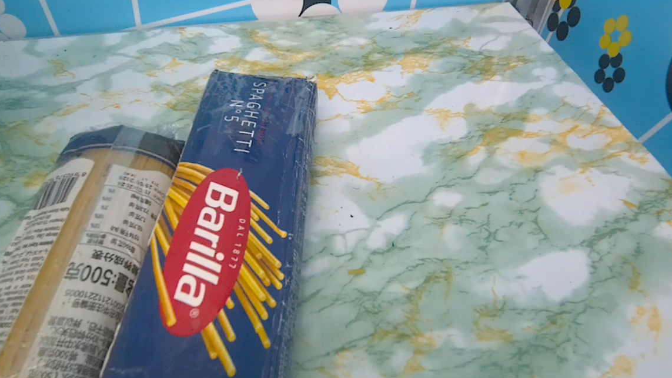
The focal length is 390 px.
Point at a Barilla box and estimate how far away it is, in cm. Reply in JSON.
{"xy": [194, 371], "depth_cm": 13.6}
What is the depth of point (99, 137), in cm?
22.9
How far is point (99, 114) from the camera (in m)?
0.295
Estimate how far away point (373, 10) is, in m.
0.432
